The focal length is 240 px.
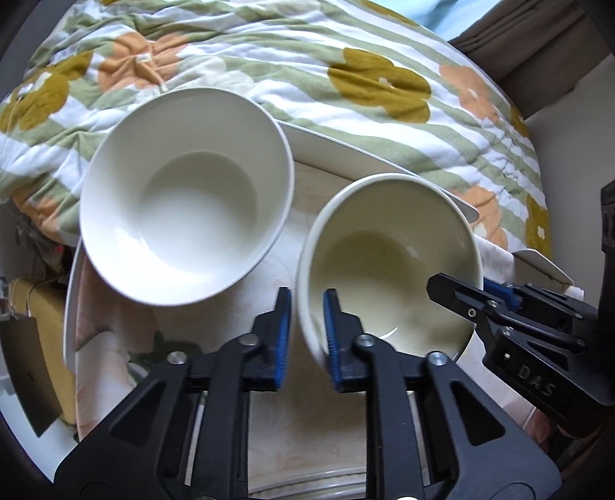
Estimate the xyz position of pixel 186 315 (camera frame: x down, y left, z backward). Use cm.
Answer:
(4.6, 7.0, -11.8)

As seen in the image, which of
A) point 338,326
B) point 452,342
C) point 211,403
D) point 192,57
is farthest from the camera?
point 192,57

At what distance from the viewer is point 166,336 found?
0.11 meters

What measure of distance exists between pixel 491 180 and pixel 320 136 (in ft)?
1.89

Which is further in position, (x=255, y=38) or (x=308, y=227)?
(x=255, y=38)

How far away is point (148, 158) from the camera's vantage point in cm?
10.2

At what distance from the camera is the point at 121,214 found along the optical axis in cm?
9.7

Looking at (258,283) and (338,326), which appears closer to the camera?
(338,326)

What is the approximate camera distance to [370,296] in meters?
0.14

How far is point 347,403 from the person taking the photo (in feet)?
0.42

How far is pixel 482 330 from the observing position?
3.30 inches

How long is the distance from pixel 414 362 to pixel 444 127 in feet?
1.75

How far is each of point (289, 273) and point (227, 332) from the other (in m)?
0.05

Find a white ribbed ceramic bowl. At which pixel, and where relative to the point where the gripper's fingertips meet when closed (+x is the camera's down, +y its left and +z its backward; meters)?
(185, 200), offset (-0.056, 0.072, 0.005)

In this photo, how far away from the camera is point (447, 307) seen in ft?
0.36

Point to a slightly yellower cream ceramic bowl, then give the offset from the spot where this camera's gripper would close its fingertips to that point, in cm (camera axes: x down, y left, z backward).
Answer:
(388,265), offset (-1.6, -5.2, -1.4)

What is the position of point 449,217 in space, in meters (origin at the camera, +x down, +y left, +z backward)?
(-0.011, -0.082, -0.118)

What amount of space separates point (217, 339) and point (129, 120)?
0.13 meters

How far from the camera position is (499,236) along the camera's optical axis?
0.42m
